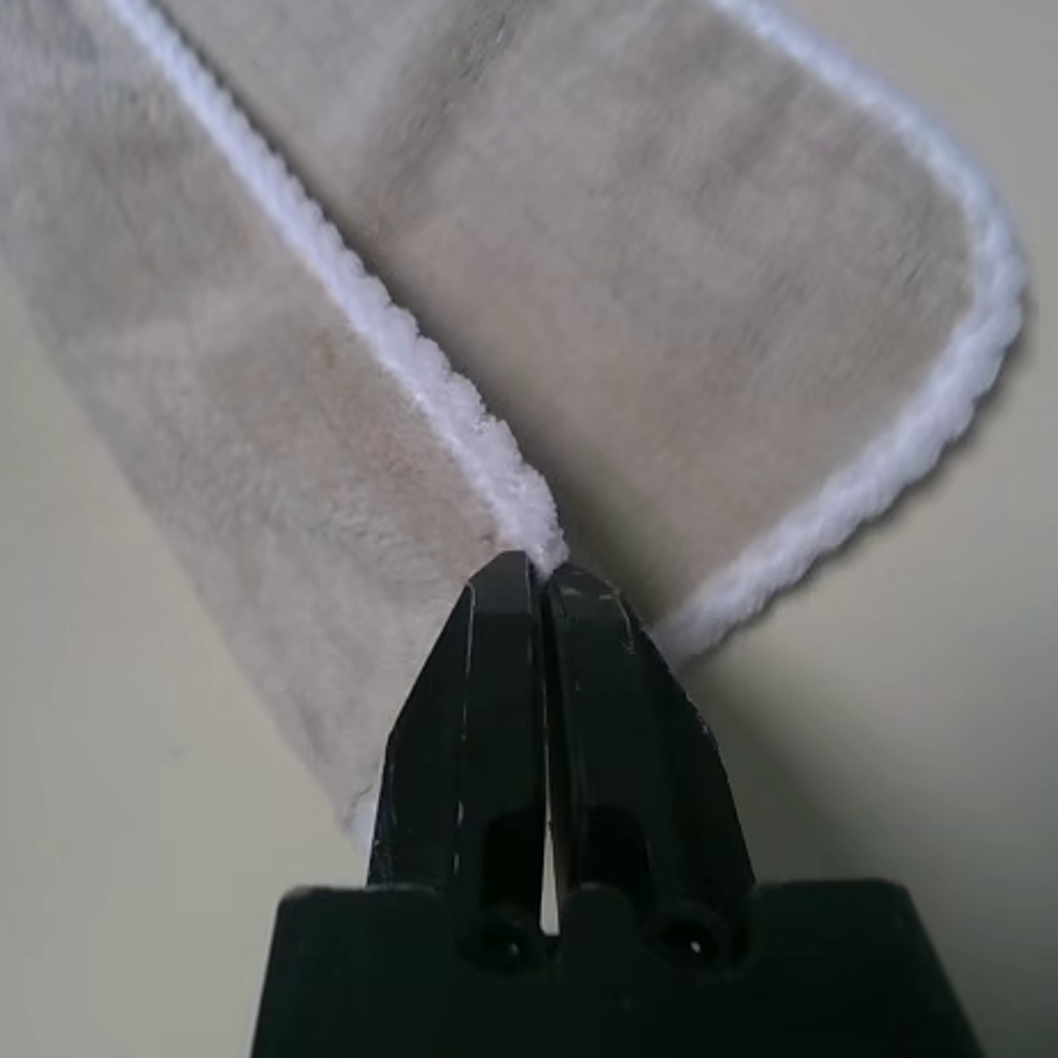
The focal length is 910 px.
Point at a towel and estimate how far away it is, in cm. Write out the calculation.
Position in the image: (219, 244)
Endpoints: (81, 398), (839, 53)
Apparent size = √((839 - 81)² + (398 - 53)²) = 833 px
True size ≈ 18.4 cm
Depth = focal length · true size / apparent size = 910 · 18.4 / 833 = 20.1 cm
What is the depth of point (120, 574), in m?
0.196
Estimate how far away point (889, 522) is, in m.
0.165
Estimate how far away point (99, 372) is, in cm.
20.0
